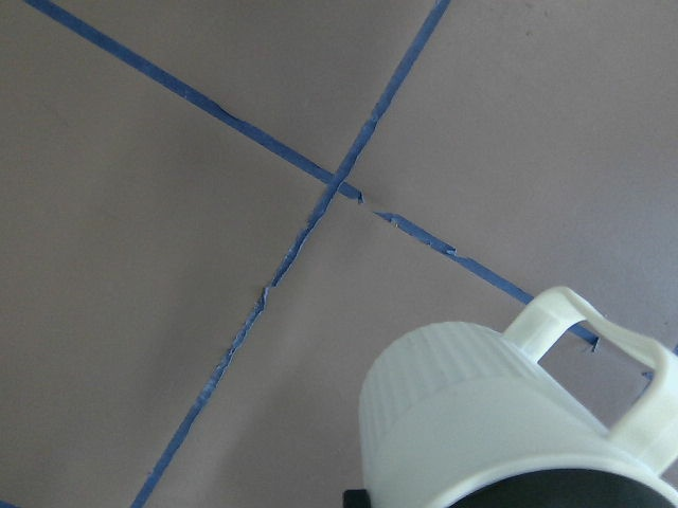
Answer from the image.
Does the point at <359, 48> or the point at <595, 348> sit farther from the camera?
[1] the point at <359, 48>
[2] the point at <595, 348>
2
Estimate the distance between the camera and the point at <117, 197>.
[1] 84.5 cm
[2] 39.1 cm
2
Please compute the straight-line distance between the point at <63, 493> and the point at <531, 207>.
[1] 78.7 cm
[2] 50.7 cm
2
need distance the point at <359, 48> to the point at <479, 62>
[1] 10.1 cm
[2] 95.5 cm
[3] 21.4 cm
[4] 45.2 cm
1
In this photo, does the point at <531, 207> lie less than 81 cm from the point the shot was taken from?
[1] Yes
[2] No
1
